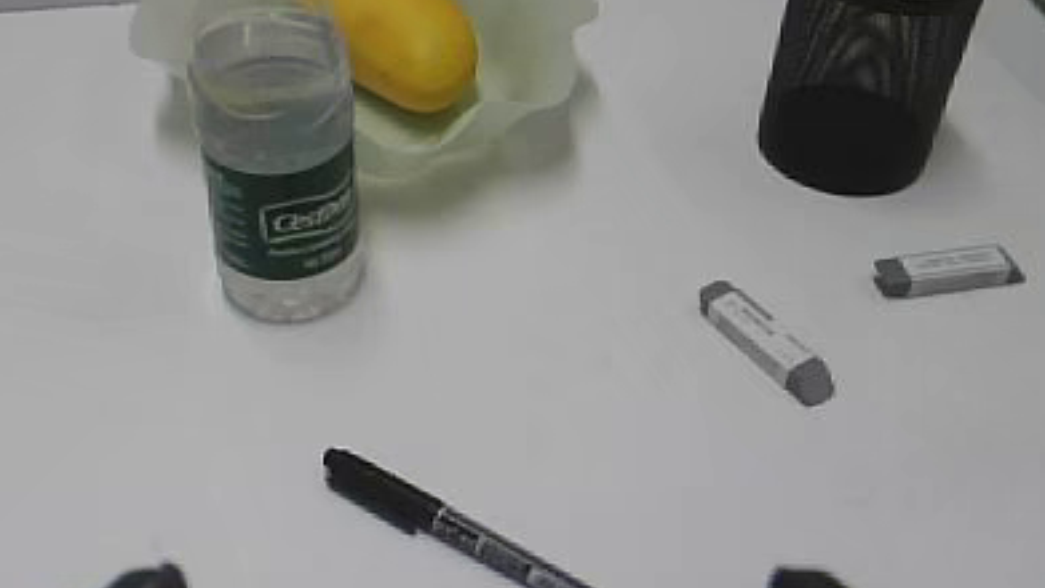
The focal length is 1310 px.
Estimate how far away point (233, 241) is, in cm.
50.0
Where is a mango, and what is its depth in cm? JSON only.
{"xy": [402, 22], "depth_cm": 60.1}
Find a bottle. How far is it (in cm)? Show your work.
Position in the image: (271, 76)
Opposite edges: (193, 108), (352, 85)
Size in the image = √((352 - 193)² + (108 - 85)²) = 161 px
Physical size ≈ 5.7 cm
Depth = focal length × physical size / size in the image = 1310 × 5.7 / 161 = 46.4 cm
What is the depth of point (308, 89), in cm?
46.2
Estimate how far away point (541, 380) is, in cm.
50.8
